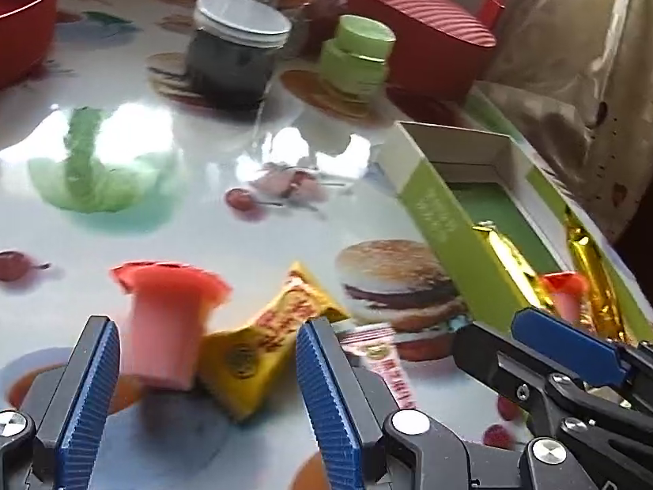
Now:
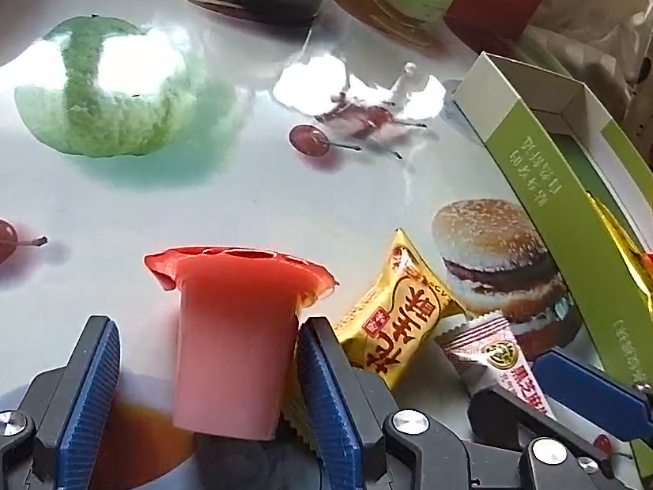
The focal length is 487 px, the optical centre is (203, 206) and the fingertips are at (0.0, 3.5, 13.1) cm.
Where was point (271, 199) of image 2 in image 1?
[209, 241]
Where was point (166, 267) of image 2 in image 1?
[125, 277]
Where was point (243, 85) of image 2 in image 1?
[195, 160]
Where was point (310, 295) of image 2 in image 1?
[209, 293]
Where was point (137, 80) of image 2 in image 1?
[115, 158]
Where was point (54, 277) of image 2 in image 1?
[55, 288]
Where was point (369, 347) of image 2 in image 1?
[259, 335]
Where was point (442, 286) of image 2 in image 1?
[329, 299]
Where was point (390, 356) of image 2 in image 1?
[275, 342]
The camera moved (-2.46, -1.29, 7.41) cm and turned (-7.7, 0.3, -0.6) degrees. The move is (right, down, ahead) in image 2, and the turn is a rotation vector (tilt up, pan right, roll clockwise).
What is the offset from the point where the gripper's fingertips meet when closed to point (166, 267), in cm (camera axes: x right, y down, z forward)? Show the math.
Match in image 1: (125, 277)
Lens distortion: small
Without the rotation = (125, 277) rotated by (7.7, -0.3, 0.6) degrees = (123, 210)
Parallax in y = 210 - 267 = -57 px
Pixels from centre = 210 - 206 = 4 px
Depth = (focal length * move down - pixels from centre * move ahead) / parallax = (487 * (-1.29) - 4 * 7.41) / (-57) = (-628.23 - 29.64) / (-57) = -657.87 / (-57) = 11.5 cm
Right of the camera = (x - centre x) * depth / focal length = (166 - 203) * 11.5 / 487 = -0.9 cm
Down from the camera = (y - centre y) * depth / focal length = (267 - 206) * 11.5 / 487 = 1.4 cm
Offset = (right, down, depth) - fingertips = (-0.9, 1.4, 11.5) - (0.0, 3.5, 13.1) = (-0.9, -2.1, -1.6) cm
Is that point where the fingertips would close? no
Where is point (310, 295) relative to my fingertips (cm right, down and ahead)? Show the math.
Match in image 1: (209, 293)
Lens distortion: small
Without the rotation = (209, 293) rotated by (7.7, -0.3, 0.6) degrees = (206, 227)
Parallax in x = 206 - 310 = -104 px
Pixels from centre = 206 - 203 = 3 px
Depth = (focal length * move right - pixels from centre * move ahead) / parallax = (487 * (-2.46) - 3 * 7.41) / (-104) = (-1198.02 - 22.23) / (-104) = -1220.25 / (-104) = 11.7 cm
Right of the camera = (x - centre x) * depth / focal length = (310 - 203) * 11.7 / 487 = 2.6 cm
Down from the camera = (y - centre y) * depth / focal length = (295 - 206) * 11.7 / 487 = 2.1 cm
Offset = (right, down, depth) - fingertips = (2.6, 2.1, 11.7) - (0.0, 3.5, 13.1) = (2.6, -1.4, -1.4) cm
Is that point where the fingertips would close? maybe
